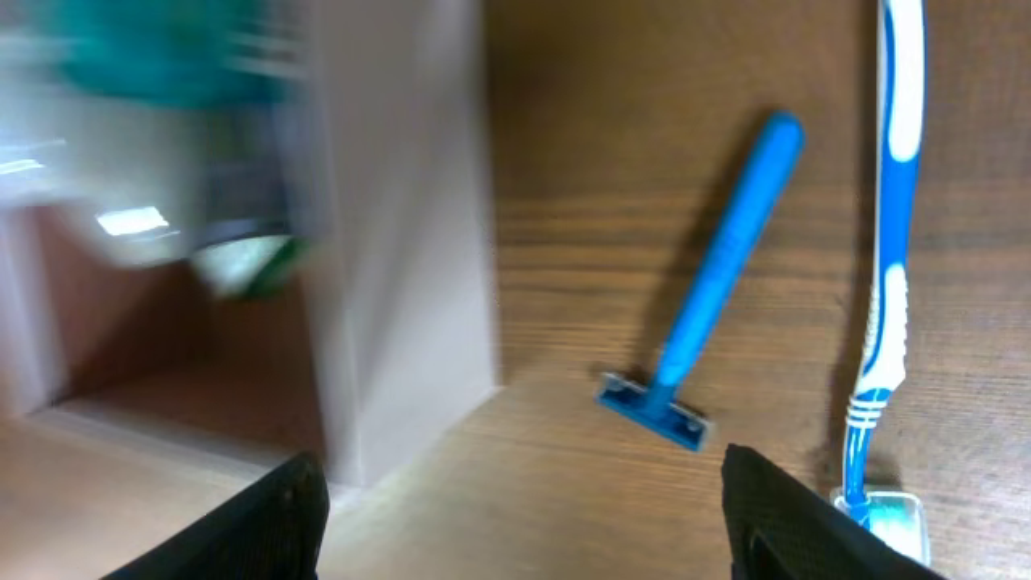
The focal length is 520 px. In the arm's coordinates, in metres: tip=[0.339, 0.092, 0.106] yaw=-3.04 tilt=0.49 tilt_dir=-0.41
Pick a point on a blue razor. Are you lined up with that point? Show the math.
Blue razor: pixel (650, 408)
Going straight down, the gripper lands at: (642, 327)
Error right in the picture ≈ 0.006 m
Error up in the picture ≈ -0.027 m
Picture right, in the arm's axes = (cos(yaw), sin(yaw)) = (cos(-3.04), sin(-3.04)) = (-0.995, -0.101)
Picture up, in the arm's axes = (-sin(yaw), cos(yaw)) = (0.101, -0.995)
Move = error right × picture right + error up × picture up = 0.006 × (-0.995, -0.101) + (-0.027) × (0.101, -0.995) = (-0.009, 0.026) m
Target = tip + move = (0.339, 0.092) + (-0.009, 0.026) = (0.330, 0.118) m
Distance to move = √((-0.009)² + 0.026²) = 0.028 m
Lined up (within 0.02 m)? 0.028 ≥ 0.02, so no
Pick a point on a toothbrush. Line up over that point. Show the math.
Toothbrush: pixel (899, 29)
Going straight down, the gripper lands at: (642, 327)
Error right in the picture ≈ 0.067 m
Error up in the picture ≈ 0.095 m
Picture right, in the arm's axes = (cos(yaw), sin(yaw)) = (cos(-3.04), sin(-3.04)) = (-0.995, -0.101)
Picture up, in the arm's axes = (-sin(yaw), cos(yaw)) = (0.101, -0.995)
Move = error right × picture right + error up × picture up = 0.067 × (-0.995, -0.101) + 0.095 × (0.101, -0.995) = (-0.057, -0.101) m
Target = tip + move = (0.339, 0.092) + (-0.057, -0.101) = (0.282, -0.009) m
Distance to move = √((-0.057)² + (-0.101)²) = 0.116 m
Lined up before the move (within 0.02 m)? 0.116 ≥ 0.02, so no
